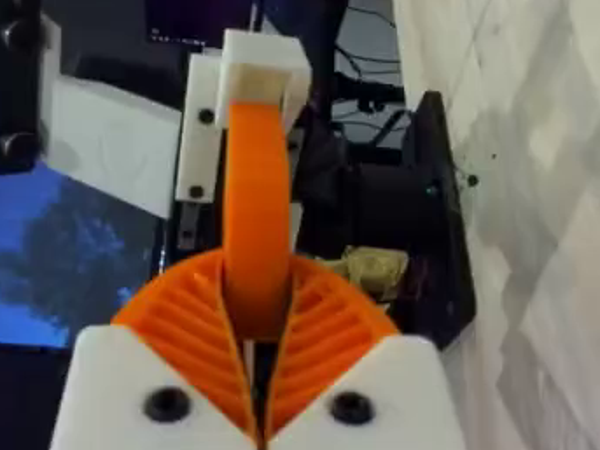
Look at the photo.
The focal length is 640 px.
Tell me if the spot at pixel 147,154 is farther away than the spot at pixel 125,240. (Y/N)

N

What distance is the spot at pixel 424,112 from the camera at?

0.53 m

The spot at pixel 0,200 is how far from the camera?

2.57 m

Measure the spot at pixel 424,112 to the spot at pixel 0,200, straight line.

2.45 m

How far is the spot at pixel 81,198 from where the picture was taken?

2.65 m

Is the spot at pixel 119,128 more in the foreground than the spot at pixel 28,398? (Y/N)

Y

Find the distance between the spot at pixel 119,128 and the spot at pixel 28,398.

1.78 m

